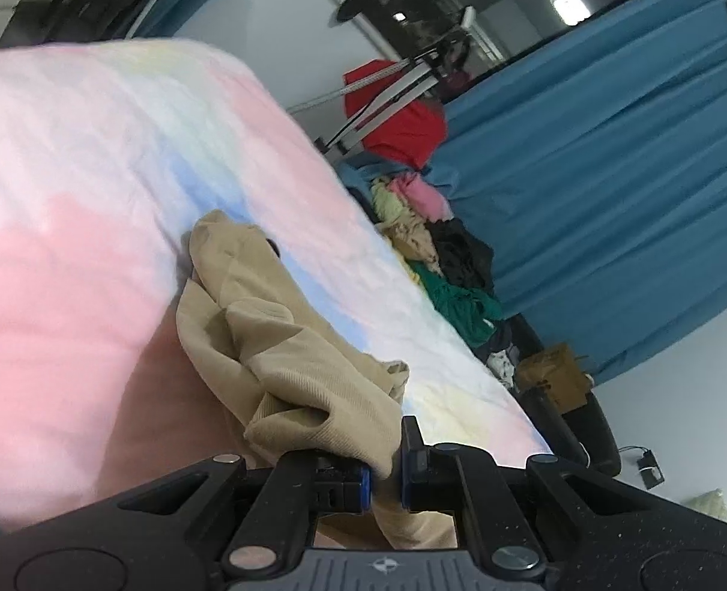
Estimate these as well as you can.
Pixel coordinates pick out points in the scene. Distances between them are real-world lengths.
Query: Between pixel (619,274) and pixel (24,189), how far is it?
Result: Approx. 221.9 centimetres.
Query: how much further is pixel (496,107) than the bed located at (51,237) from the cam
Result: Approx. 137.3 centimetres.
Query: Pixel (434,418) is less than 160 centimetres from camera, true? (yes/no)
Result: Yes.
